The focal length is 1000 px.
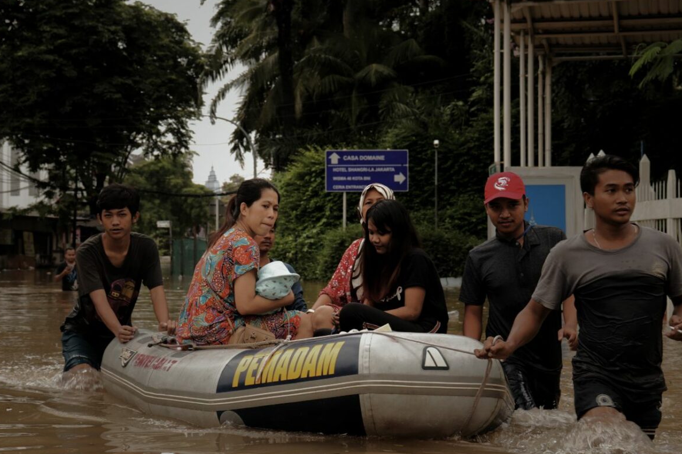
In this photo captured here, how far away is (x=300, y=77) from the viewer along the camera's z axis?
35.9 m

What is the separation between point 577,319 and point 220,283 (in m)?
2.16

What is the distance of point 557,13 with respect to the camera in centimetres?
1829

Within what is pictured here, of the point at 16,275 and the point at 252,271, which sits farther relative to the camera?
the point at 16,275

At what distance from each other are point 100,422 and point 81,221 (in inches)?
1745

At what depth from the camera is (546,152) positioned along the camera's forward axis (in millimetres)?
20793

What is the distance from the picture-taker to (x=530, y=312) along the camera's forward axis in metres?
4.92

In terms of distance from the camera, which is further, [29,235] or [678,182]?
[29,235]

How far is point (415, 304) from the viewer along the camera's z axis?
5.95m

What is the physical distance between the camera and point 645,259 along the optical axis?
15.3 ft

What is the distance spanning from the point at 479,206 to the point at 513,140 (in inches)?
88.4

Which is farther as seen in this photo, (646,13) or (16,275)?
(16,275)

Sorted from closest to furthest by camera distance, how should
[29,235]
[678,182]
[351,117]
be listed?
[678,182] < [351,117] < [29,235]

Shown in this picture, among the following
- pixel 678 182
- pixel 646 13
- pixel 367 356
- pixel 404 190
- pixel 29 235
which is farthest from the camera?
pixel 29 235

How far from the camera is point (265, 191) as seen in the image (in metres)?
6.01

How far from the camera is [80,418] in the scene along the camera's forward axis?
21.7 ft

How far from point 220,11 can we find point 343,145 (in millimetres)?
9414

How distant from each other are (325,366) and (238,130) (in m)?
35.5

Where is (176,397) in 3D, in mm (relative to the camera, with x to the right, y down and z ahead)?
(-1030, 1067, 6214)

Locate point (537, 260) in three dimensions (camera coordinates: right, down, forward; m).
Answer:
(1.13, 0.19, 5.74)

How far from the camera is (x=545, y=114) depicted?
21.2 meters

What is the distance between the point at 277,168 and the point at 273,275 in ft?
103

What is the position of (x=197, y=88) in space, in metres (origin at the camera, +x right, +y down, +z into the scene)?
(-5.97, -5.78, 41.50)
